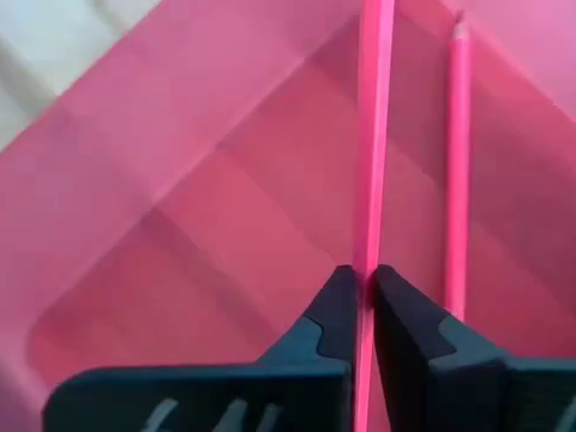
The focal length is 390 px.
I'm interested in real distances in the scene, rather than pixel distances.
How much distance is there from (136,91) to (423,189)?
0.429 ft

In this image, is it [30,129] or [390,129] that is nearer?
[390,129]

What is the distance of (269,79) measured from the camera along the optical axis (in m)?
0.169

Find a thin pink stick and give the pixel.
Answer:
(373,132)

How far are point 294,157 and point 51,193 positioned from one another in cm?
10.7

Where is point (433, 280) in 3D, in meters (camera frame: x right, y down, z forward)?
(0.060, 0.026, 0.153)

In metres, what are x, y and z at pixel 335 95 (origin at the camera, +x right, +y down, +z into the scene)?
(0.021, -0.052, 0.165)

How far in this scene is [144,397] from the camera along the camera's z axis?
1.47 inches

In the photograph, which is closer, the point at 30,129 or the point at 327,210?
the point at 327,210

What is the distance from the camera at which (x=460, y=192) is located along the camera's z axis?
15.3 cm

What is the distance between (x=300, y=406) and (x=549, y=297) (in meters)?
0.153

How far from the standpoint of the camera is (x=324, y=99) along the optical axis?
0.165 metres

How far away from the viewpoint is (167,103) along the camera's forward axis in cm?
17.5

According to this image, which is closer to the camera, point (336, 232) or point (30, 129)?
point (336, 232)

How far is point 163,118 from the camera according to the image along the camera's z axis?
0.573 feet

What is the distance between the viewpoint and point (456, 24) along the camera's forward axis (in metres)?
0.159

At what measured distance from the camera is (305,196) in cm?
16.3

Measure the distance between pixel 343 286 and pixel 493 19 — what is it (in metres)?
0.143
